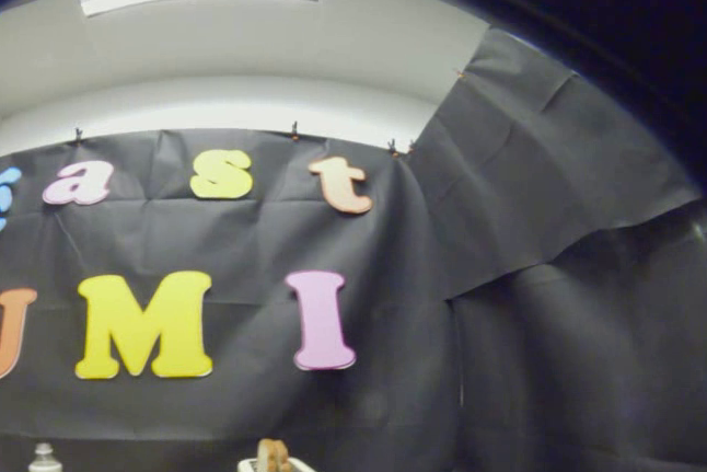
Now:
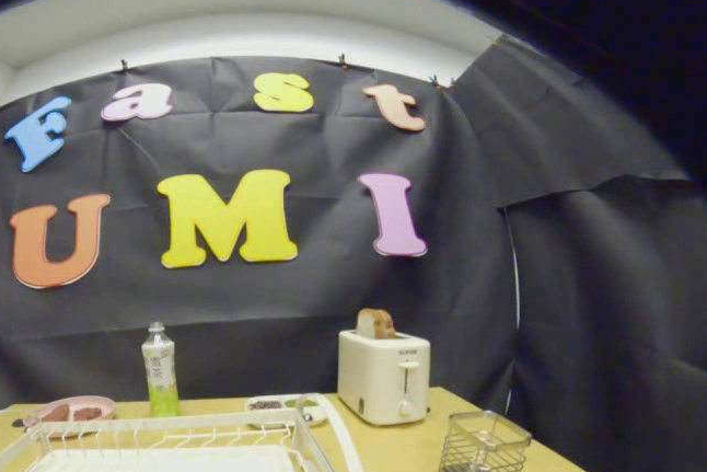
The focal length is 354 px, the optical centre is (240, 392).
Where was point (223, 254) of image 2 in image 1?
[135, 368]
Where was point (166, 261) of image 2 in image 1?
[80, 371]
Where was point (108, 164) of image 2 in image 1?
[41, 254]
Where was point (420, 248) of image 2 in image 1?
[347, 358]
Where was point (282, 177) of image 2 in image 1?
[203, 281]
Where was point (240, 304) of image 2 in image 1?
[148, 423]
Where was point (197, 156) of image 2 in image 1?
[122, 252]
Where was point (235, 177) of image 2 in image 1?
[155, 280]
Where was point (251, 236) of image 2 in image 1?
[164, 349]
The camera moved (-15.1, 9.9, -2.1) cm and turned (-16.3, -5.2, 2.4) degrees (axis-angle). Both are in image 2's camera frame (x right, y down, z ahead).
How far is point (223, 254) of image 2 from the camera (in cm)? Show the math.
Match in image 1: (135, 368)
Lens distortion: too large to triangulate
Depth by eye ≈ 82.2 cm
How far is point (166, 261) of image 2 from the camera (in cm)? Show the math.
Match in image 1: (80, 371)
Lens distortion: too large to triangulate
Depth by eye ≈ 82.2 cm
